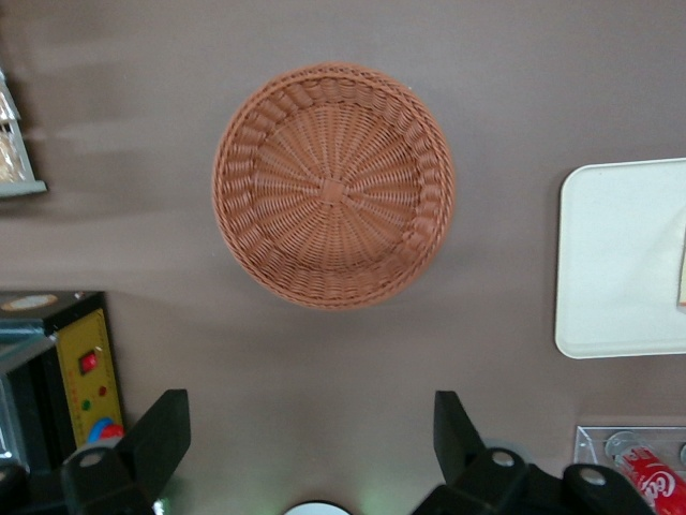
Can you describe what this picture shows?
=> A round woven basket sits on a grey surface between a white tray and a black and yellow machine, with a red can at the lower right and dark gripper fingers at the bottom edge.
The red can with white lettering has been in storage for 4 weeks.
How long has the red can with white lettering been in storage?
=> It has been in storage for 4 weeks.
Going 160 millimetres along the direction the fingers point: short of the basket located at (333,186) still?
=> Yep
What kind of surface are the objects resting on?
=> They are resting on a plain, smooth grey surface.
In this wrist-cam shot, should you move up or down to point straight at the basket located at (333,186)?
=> up
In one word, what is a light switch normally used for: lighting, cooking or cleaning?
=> Lighting
